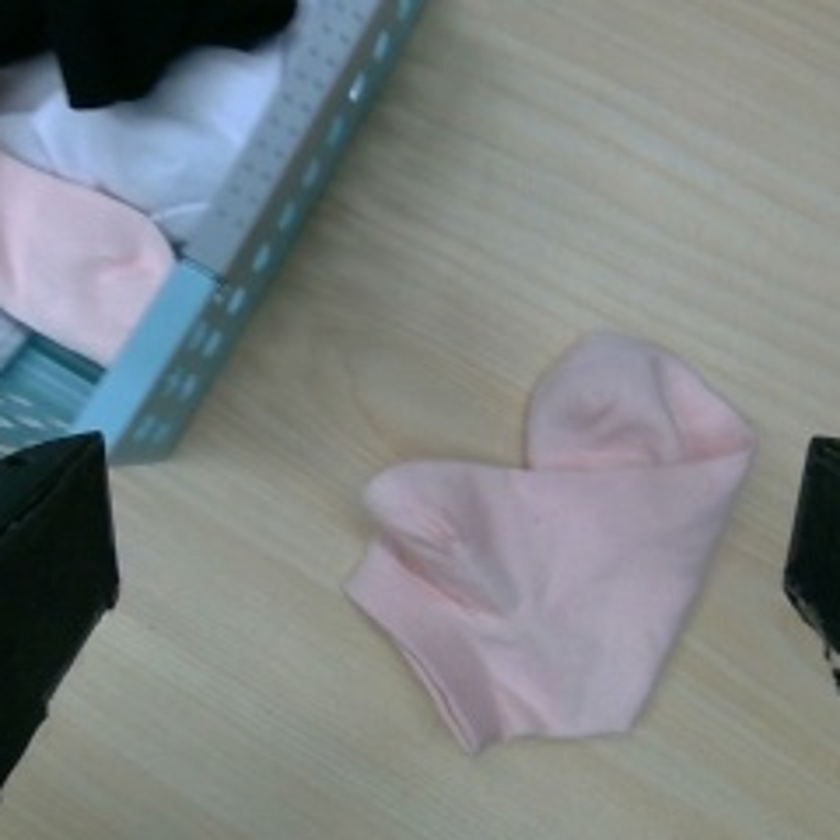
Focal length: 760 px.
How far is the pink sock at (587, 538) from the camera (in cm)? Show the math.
Actual size ~ 12.5 cm
Edge pixels: (417, 666), (745, 421)
Size in pixels = sqrt((745 - 417)**2 + (666 - 421)**2) = 409 px
Depth = focal length * actual size / size in pixels = 760 * 12.5 / 409 = 23.2 cm
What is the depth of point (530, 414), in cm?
23.9
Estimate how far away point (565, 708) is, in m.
0.232
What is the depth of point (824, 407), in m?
0.234
